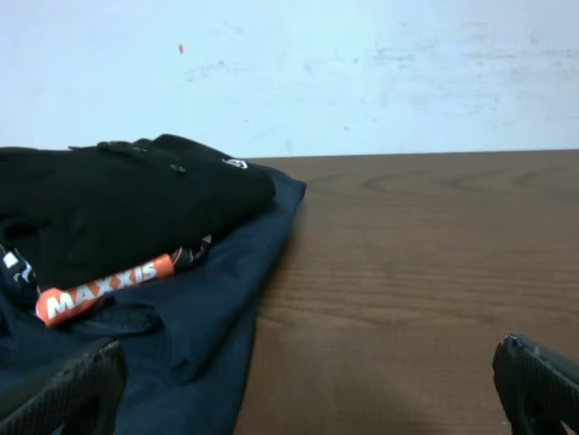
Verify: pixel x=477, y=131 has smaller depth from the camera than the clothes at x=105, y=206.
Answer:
no
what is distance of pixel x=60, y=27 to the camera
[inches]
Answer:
21.7 inches
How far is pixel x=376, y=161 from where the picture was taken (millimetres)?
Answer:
577 millimetres
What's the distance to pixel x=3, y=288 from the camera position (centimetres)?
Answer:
29.4 centimetres
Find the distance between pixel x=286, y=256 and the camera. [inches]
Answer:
15.6 inches
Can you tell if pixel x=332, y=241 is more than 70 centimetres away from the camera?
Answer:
no
